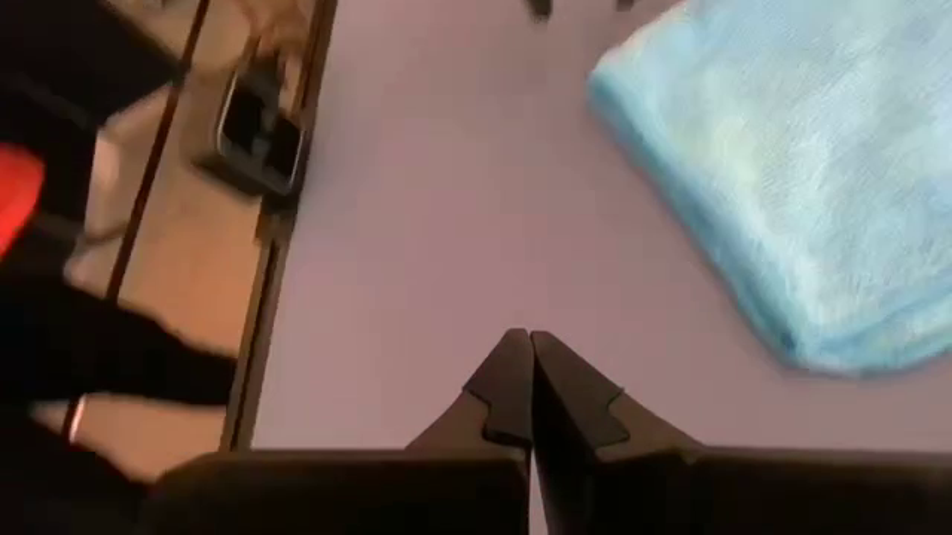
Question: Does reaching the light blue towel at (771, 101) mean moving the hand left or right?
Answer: right

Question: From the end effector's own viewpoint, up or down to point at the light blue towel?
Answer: up

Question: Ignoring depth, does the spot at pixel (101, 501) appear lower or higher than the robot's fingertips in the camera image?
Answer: lower

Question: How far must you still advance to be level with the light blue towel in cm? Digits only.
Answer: 9.8

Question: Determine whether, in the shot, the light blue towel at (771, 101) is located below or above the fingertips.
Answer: above

